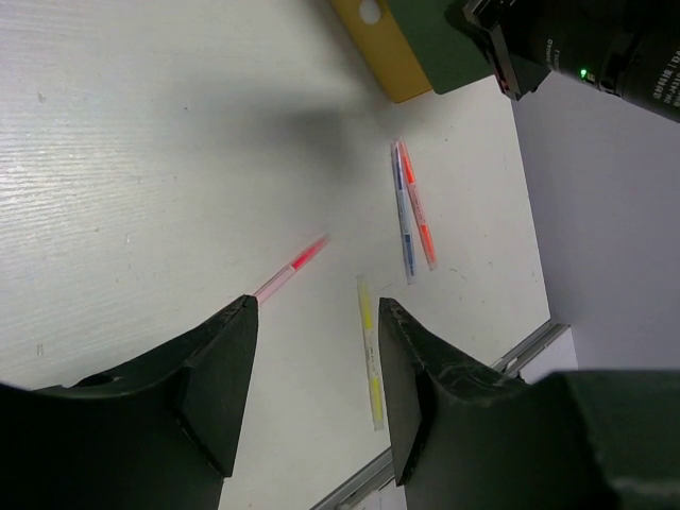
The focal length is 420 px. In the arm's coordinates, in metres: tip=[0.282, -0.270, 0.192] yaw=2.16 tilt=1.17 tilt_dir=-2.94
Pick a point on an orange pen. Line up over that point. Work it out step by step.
Orange pen: pixel (426, 236)
Where the gripper would land: (151, 309)
Gap right in the picture ≈ 0.292 m
Gap up in the picture ≈ 0.084 m
Picture right, in the arm's axes = (cos(yaw), sin(yaw)) = (cos(2.16), sin(2.16)) = (-0.556, 0.831)
Picture up, in the arm's axes = (-sin(yaw), cos(yaw)) = (-0.831, -0.556)
Move = gap right × picture right + gap up × picture up = 0.292 × (-0.556, 0.831) + 0.084 × (-0.831, -0.556) = (-0.232, 0.196) m
Target = tip + move = (0.282, -0.270) + (-0.232, 0.196) = (0.050, -0.074) m
Length of the move = √((-0.232)² + 0.196²) = 0.304 m
Lined up already (within 0.02 m)? 0.304 ≥ 0.02, so no
